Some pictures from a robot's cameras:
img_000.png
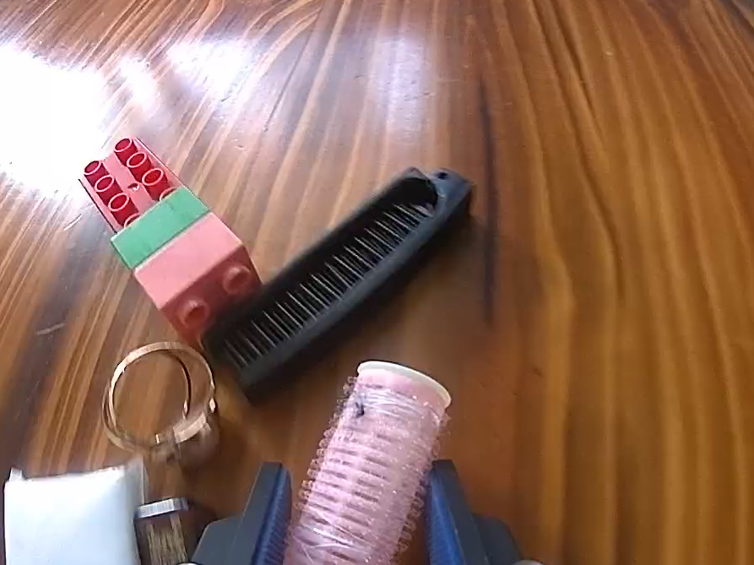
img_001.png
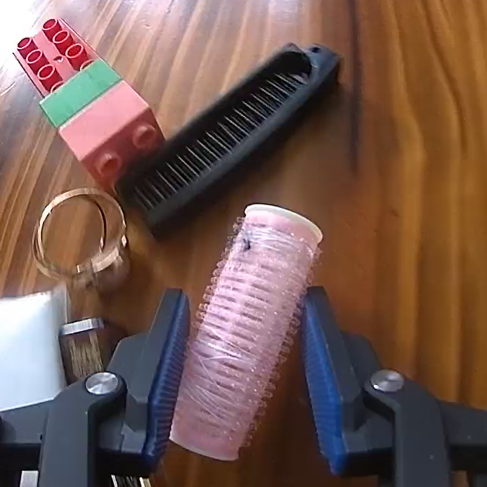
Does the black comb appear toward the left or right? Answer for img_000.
left
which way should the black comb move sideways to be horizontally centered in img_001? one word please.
right
